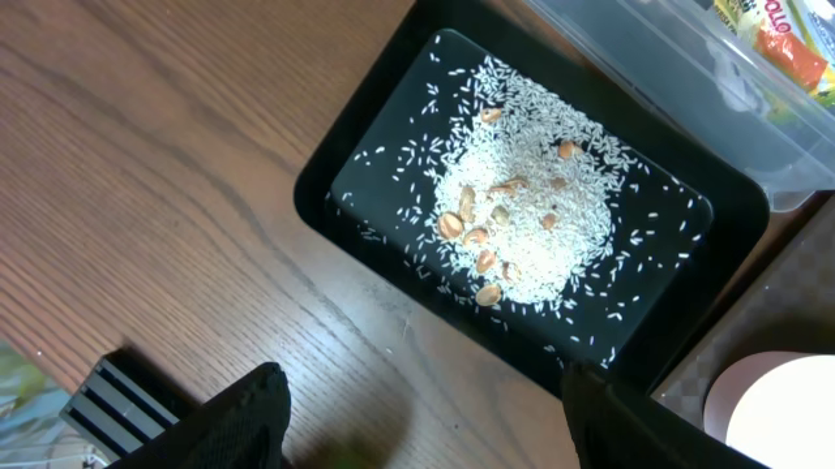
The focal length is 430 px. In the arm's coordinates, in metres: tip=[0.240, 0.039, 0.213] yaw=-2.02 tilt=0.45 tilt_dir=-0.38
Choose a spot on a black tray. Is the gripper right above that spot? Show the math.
Black tray: at (666, 323)
Going straight down, the gripper lands at: (429, 279)
Gap right in the picture ≈ 0.166 m
Gap up in the picture ≈ -0.027 m
Picture right, in the arm's axes = (cos(yaw), sin(yaw)) = (cos(-2.02), sin(-2.02)) = (-0.434, -0.901)
Picture up, in the arm's axes = (-sin(yaw), cos(yaw)) = (0.901, -0.434)
Move = gap right × picture right + gap up × picture up = 0.166 × (-0.434, -0.901) + (-0.027) × (0.901, -0.434) = (-0.096, -0.138) m
Target = tip + move = (0.240, 0.039) + (-0.096, -0.138) = (0.144, -0.099) m
Distance to move = √((-0.096)² + (-0.138)²) = 0.168 m
Lined up (within 0.02 m)? 0.168 ≥ 0.02, so no
